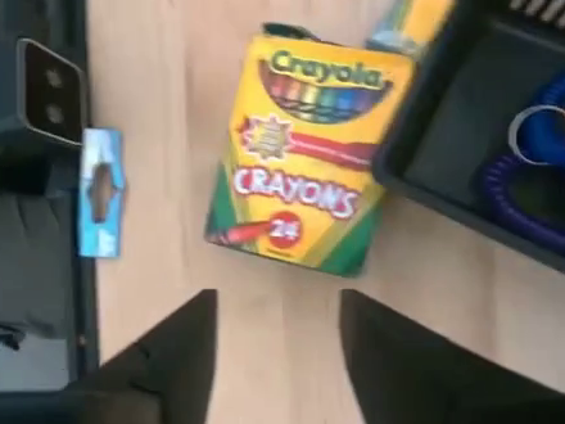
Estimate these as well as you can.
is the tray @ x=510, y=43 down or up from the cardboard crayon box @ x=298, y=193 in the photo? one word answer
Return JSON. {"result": "up"}
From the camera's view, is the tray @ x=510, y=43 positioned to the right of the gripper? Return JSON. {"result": true}
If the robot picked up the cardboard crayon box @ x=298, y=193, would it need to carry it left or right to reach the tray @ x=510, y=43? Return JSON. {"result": "right"}
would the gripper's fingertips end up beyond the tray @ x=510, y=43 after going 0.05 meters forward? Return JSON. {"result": false}
